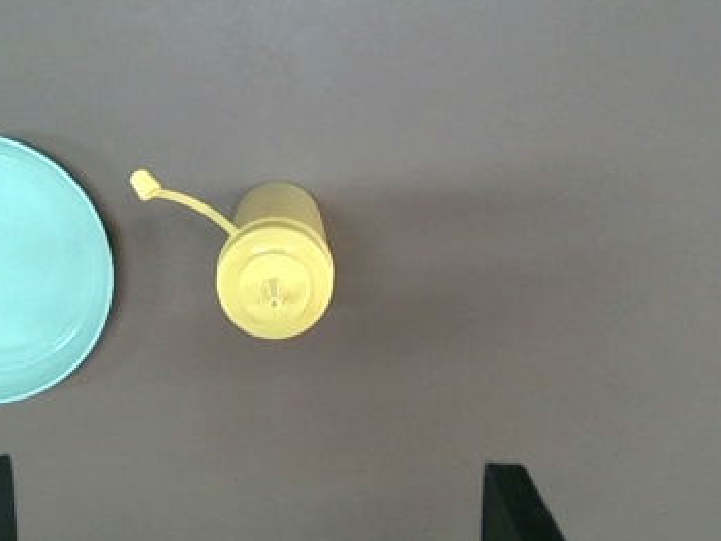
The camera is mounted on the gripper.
How far does the yellow squeeze bottle near x=273, y=261 lie from the point of view of this shot? Reply in plain English.
0.411 m from the camera.
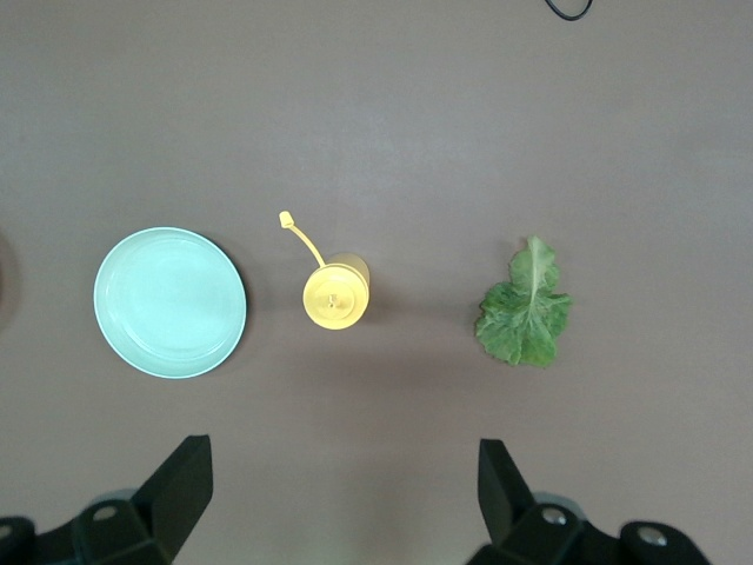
How far does the bottle lie from the point of view of this shot? Reply in plain English.
0.434 m from the camera.
